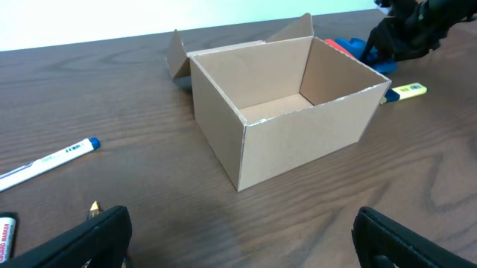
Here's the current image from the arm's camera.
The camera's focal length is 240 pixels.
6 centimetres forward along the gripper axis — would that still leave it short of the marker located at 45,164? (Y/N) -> Y
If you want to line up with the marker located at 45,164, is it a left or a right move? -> left
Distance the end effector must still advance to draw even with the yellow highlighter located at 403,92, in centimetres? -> 33.4 centimetres
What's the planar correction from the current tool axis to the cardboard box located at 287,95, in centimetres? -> right 8.0 centimetres and down 4.9 centimetres
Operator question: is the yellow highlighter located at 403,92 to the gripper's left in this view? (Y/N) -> N
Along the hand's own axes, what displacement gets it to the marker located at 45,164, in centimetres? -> left 21.5 centimetres, down 7.4 centimetres and forward 15.2 centimetres
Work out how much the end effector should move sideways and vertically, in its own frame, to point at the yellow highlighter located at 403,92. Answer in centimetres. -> right 28.3 centimetres and down 4.5 centimetres
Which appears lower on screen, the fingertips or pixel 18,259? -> pixel 18,259
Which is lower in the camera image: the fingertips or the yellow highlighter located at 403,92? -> the fingertips
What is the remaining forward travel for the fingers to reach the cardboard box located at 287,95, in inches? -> 12.8 inches
